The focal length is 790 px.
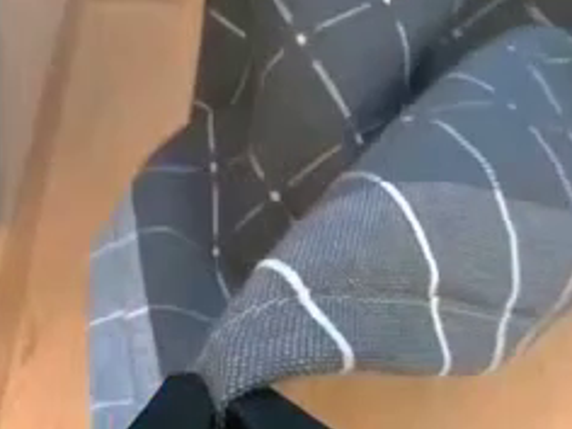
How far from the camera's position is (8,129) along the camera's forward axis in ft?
1.023

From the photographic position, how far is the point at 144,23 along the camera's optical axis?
1.062ft

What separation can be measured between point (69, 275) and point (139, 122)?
2.66 inches

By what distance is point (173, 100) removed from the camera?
31.7 cm

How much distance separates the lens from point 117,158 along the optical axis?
310mm

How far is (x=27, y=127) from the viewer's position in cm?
31.2

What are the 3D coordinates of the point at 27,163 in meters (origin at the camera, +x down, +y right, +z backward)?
(-0.021, -0.105, -0.309)

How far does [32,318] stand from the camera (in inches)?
11.59

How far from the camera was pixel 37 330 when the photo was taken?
0.293 m

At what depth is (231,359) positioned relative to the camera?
101mm

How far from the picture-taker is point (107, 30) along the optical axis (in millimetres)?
323

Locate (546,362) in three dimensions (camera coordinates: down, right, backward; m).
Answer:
(0.053, 0.089, -0.299)

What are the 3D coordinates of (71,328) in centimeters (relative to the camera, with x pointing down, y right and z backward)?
(4.4, -8.3, -29.4)

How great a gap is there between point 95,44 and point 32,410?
151 mm
